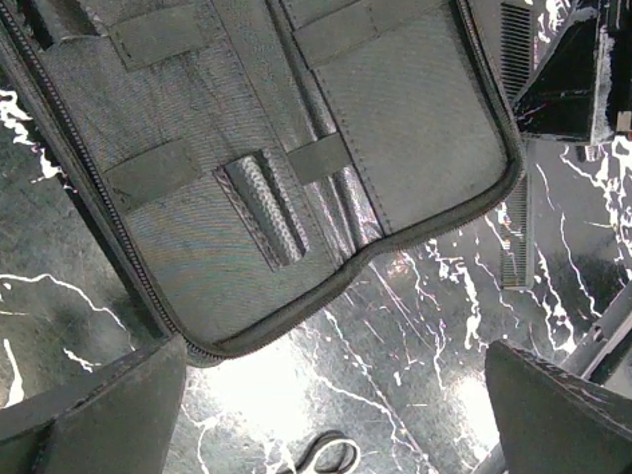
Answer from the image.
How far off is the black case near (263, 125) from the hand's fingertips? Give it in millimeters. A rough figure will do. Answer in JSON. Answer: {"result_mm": 139}
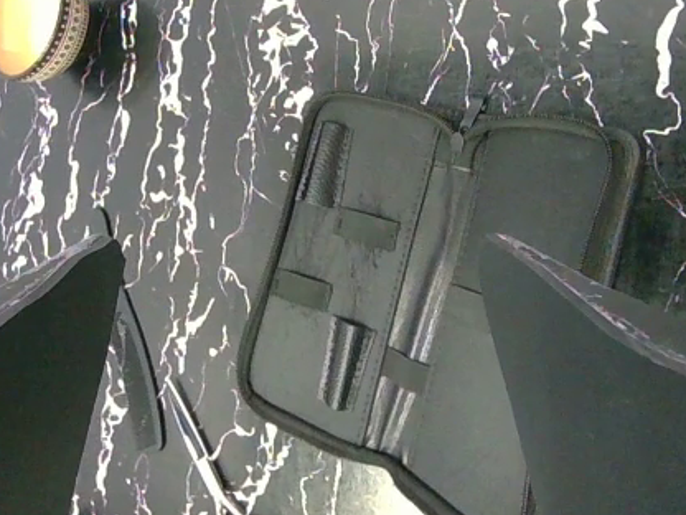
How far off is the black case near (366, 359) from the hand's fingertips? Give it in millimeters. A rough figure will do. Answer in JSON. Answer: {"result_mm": 269}
